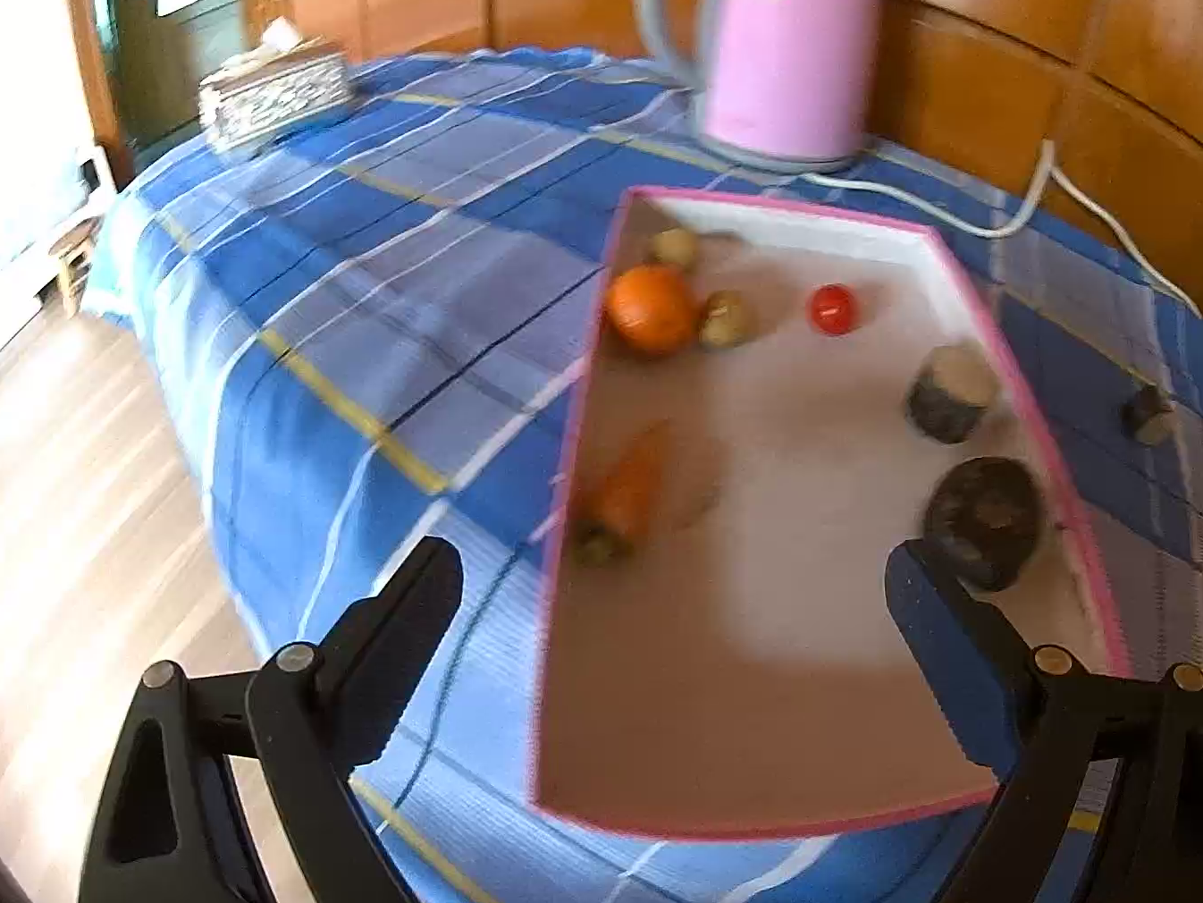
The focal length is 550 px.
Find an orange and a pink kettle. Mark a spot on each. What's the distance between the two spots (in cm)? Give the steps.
Orange: pixel (654, 312), depth ≈ 21.8 cm
Pink kettle: pixel (778, 81), depth ≈ 35.4 cm
Offset in the image plane ≈ 21.0 cm
Depth offset = 35.4 − 21.8 = 13.6 cm
Distance = √(offset in the image plane² + depth offset²) = √(21.0² + 13.6²) = 25.0 cm
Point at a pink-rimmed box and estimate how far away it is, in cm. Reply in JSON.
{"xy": [728, 683], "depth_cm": 14.6}
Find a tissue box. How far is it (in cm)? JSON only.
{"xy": [266, 94], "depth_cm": 39.3}
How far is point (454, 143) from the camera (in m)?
0.42
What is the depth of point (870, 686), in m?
0.15
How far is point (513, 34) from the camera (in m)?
0.66
